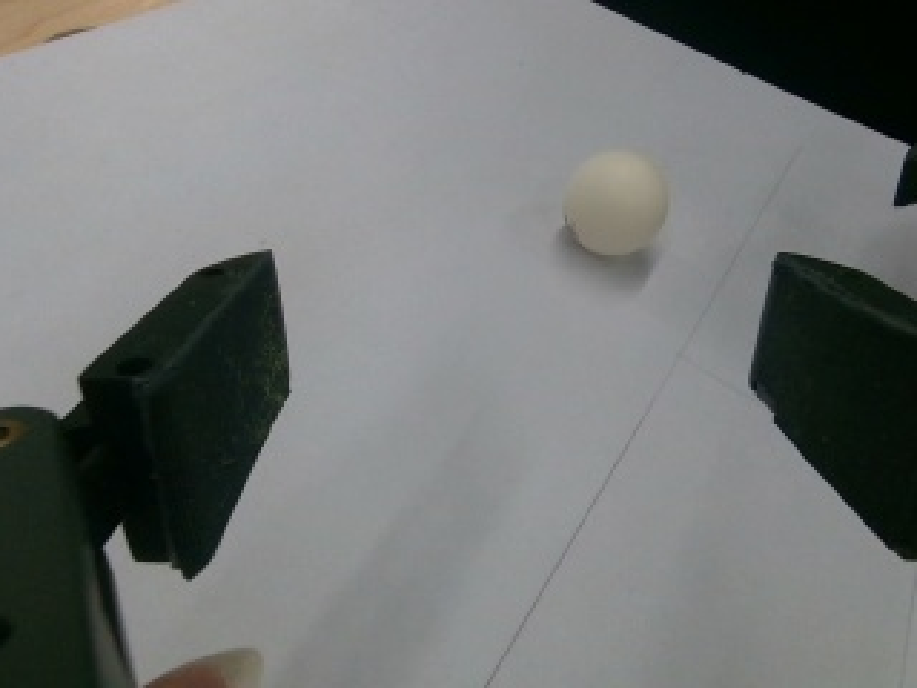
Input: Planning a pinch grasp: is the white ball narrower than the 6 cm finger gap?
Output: Yep.
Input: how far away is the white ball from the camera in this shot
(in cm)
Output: 22.3
